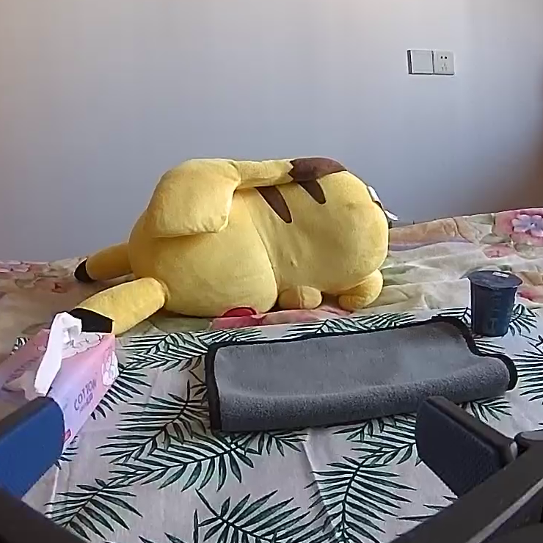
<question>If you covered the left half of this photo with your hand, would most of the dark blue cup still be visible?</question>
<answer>yes</answer>
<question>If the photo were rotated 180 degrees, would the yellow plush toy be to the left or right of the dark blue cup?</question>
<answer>right</answer>
